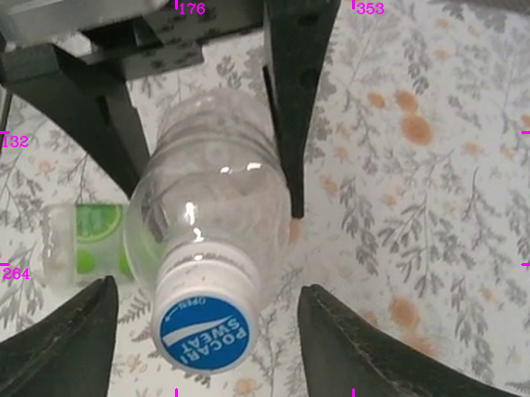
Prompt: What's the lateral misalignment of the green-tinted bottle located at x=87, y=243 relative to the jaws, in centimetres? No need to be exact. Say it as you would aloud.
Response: Left nine centimetres

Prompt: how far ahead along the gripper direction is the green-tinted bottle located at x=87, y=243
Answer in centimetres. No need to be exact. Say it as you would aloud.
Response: Seventeen centimetres

